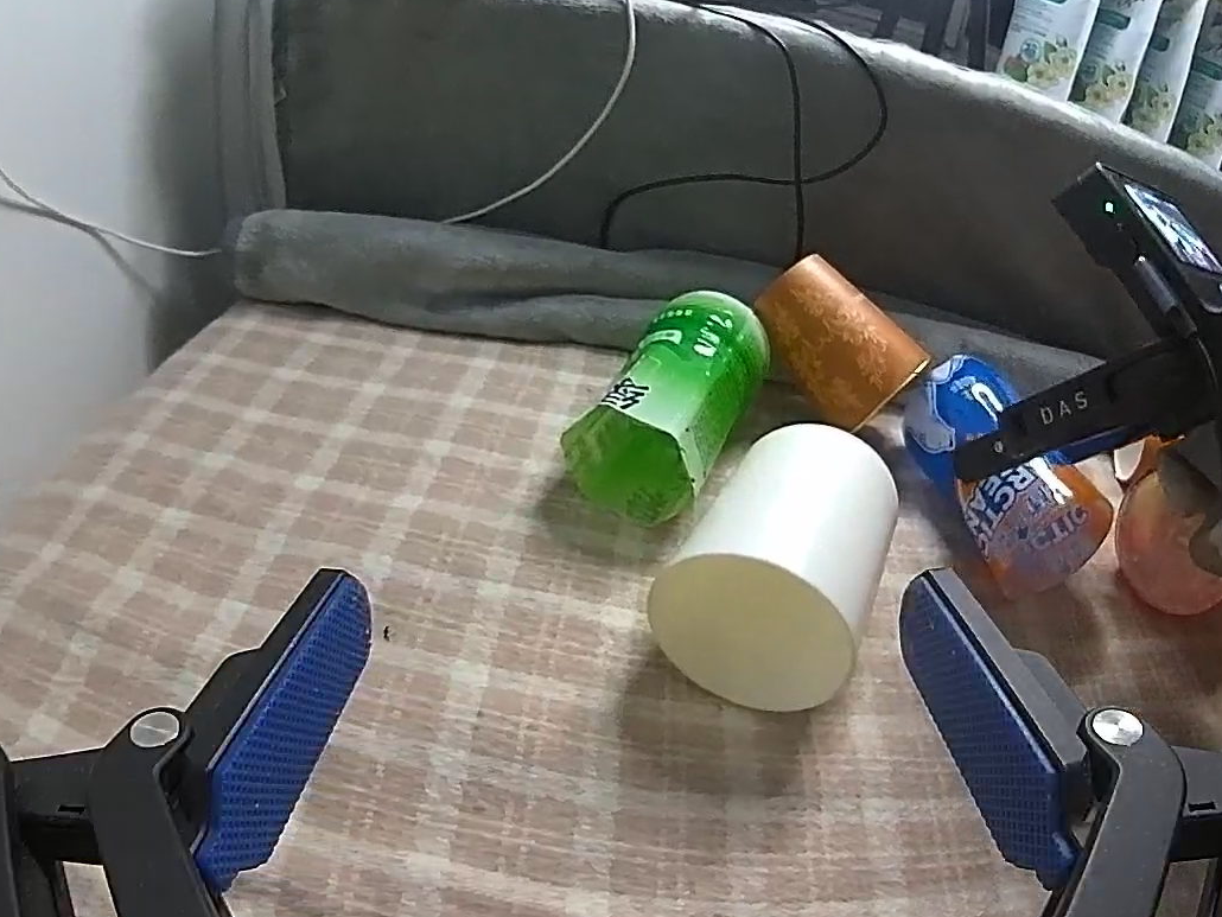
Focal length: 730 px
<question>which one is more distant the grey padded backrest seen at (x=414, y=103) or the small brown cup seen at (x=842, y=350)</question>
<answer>the grey padded backrest</answer>
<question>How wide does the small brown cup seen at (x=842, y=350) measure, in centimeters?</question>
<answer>5.7 centimeters</answer>
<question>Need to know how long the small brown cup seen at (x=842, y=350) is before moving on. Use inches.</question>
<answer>3.3 inches</answer>
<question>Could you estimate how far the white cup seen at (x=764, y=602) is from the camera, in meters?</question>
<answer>0.220 meters</answer>
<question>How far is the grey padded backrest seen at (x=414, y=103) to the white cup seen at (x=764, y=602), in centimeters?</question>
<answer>35.5 centimeters</answer>
